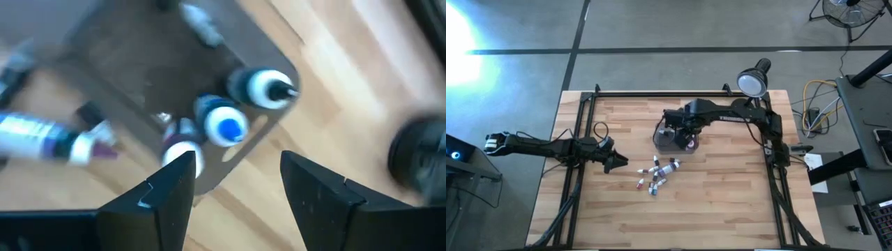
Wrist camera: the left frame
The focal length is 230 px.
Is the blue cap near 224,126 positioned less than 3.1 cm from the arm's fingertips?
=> No.
